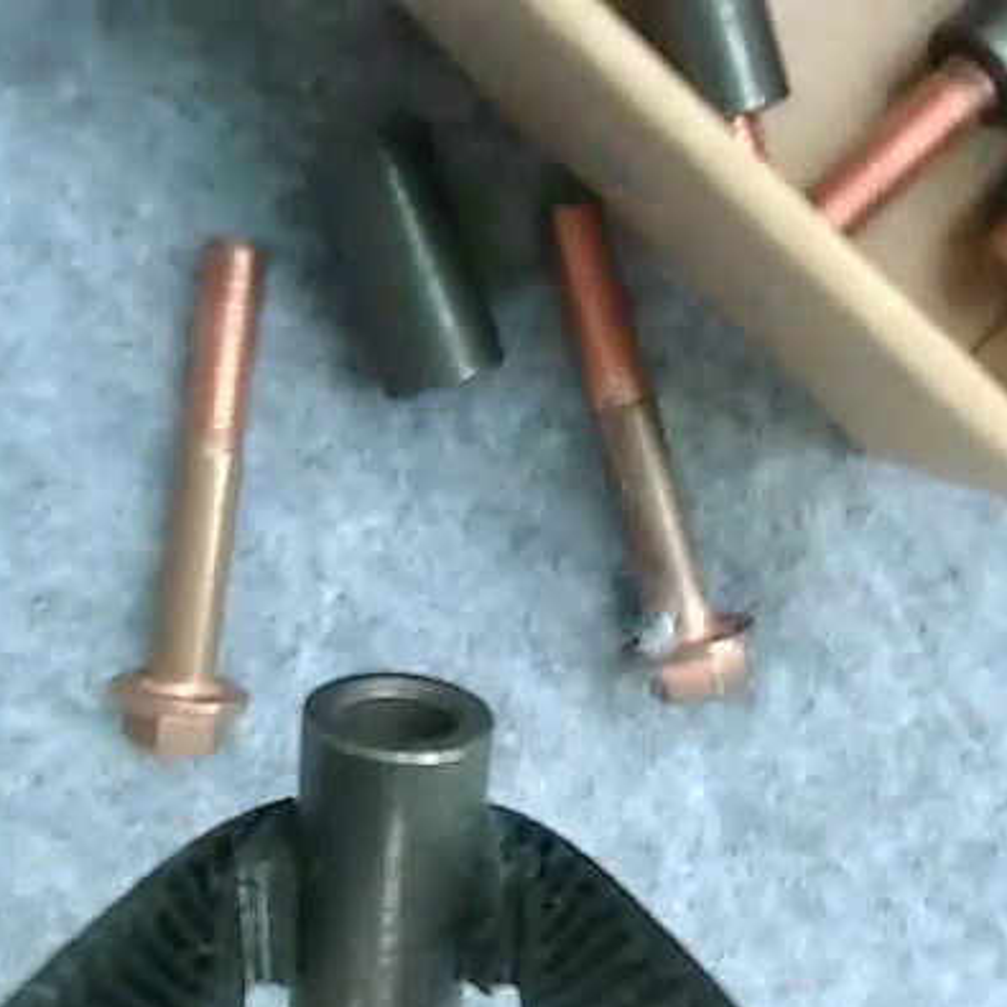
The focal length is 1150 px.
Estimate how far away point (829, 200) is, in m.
0.158
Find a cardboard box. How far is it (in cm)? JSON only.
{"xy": [801, 243], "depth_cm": 11.8}
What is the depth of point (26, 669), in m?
0.179
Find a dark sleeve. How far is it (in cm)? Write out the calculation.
Position in the image: (391, 766)
Endpoints: (299, 856), (484, 880)
Apparent span = √((484 - 299)² + (880 - 856)²) = 187 px
Physical span ≈ 1.8 cm
Distance = focal length · physical span / apparent span = 1150 · 1.8 / 187 = 11.1 cm
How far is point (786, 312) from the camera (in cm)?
13.9
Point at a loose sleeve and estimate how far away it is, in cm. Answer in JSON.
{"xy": [411, 258], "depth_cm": 15.2}
